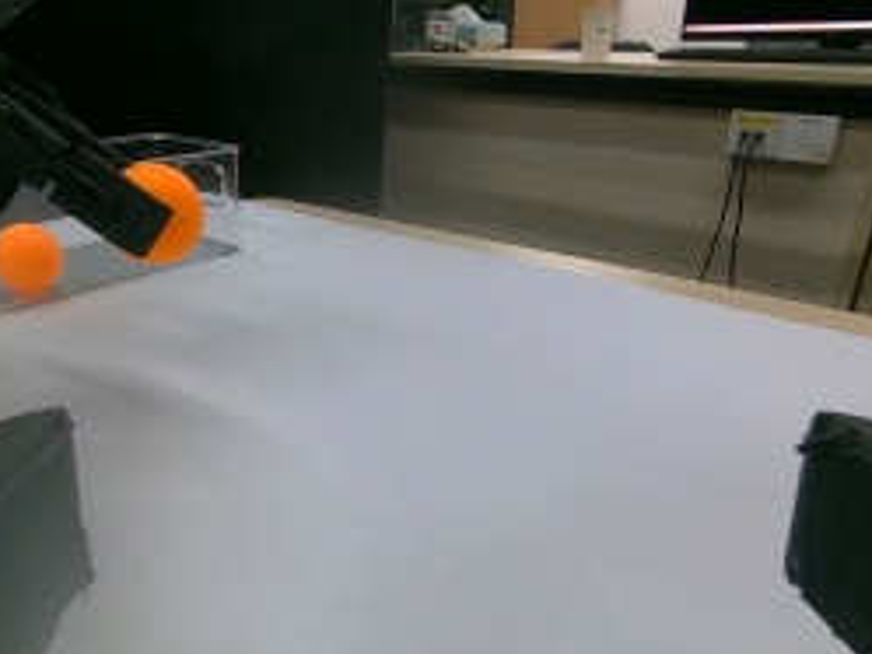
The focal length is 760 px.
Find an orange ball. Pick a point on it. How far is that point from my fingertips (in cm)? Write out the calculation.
Where the fingertips would meet: pixel (423, 431), depth ≈ 11.2 cm
Orange ball: pixel (26, 257), depth ≈ 41.9 cm
Forward = object depth - fingertip depth = 41.9 - 11.2 = 30.7 cm
Right of the fingertips ≈ -19.5 cm
Down from the fingertips ≈ -7.8 cm
Straight-line distance = √(forward² + right² + down²) = √(30.7² + (-19.5)² + (-7.8)²) = 37.2 cm
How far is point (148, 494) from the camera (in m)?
0.270
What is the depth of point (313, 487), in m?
0.274
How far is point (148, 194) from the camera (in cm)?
28.5
